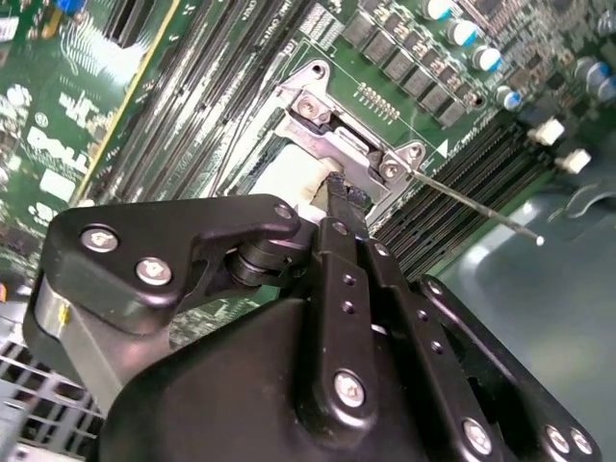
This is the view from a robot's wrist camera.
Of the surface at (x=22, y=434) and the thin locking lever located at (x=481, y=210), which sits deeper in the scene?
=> surface at (x=22, y=434)
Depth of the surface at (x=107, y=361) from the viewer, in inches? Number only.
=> 2.5
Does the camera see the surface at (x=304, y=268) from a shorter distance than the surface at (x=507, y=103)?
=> Yes
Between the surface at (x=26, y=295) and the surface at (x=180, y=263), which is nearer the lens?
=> surface at (x=180, y=263)
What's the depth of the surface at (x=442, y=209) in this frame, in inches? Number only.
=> 7.3
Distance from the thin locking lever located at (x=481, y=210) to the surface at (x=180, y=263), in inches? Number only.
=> 4.1
